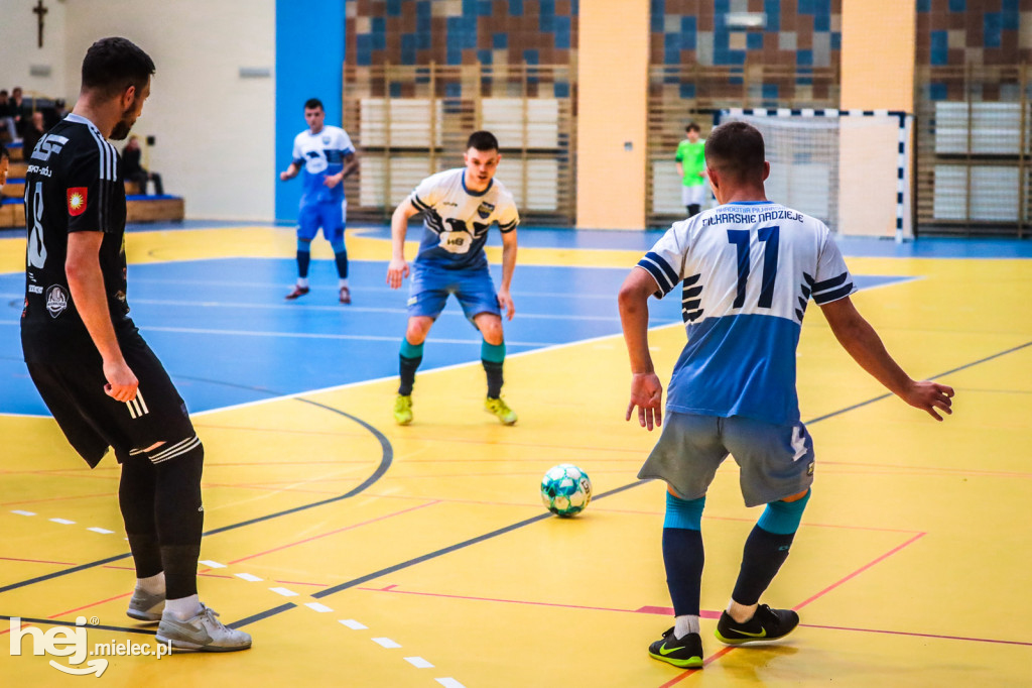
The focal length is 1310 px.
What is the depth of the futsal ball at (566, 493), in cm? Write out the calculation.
Opposite edges: (566, 463), (566, 517)
True size: about 24.7 cm
Size in pixels = 517 - 463 = 54 px
Distance = focal length * true size / size in pixels = 1310 * 24.7 / 54 = 599.2 cm
